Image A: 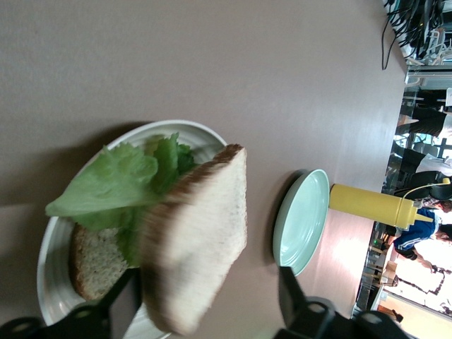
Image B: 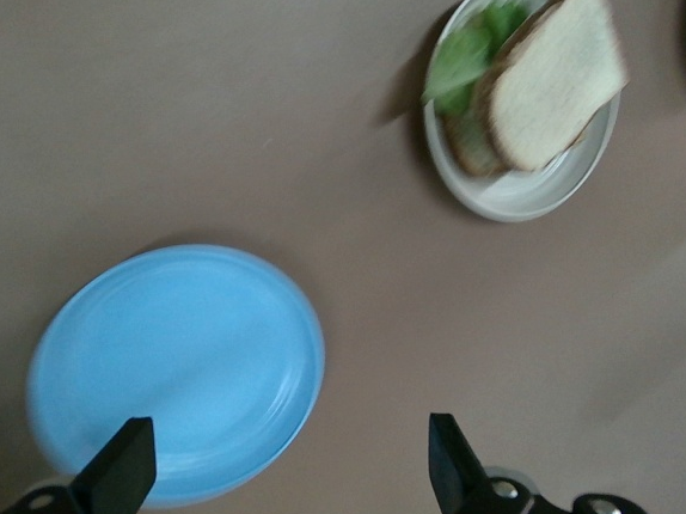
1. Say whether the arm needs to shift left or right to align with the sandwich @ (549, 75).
Right
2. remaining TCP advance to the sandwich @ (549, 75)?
7.6 in
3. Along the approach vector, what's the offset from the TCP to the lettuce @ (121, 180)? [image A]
0.3 in
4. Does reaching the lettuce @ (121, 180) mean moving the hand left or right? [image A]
Left
